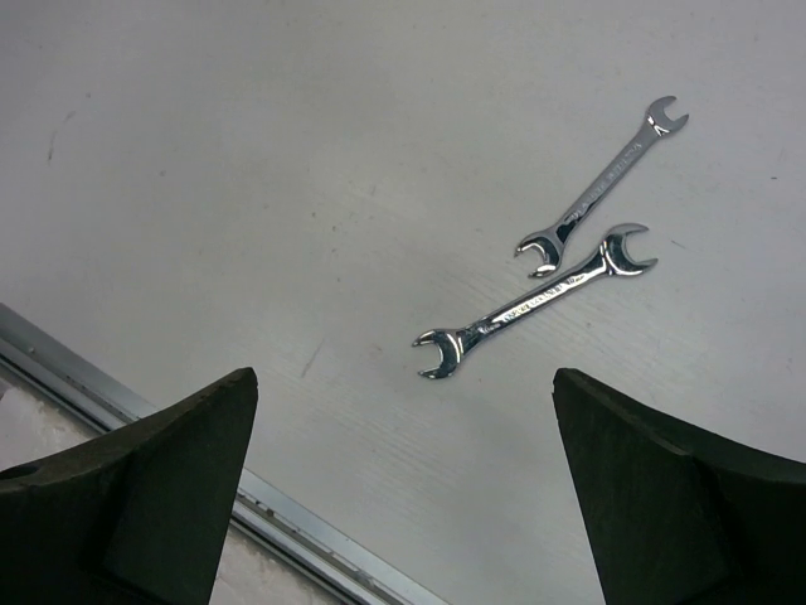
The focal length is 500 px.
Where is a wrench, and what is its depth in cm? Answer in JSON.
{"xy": [549, 240], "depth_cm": 32.1}
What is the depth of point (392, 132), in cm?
34.4
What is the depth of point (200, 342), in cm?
34.7
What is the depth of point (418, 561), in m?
0.315
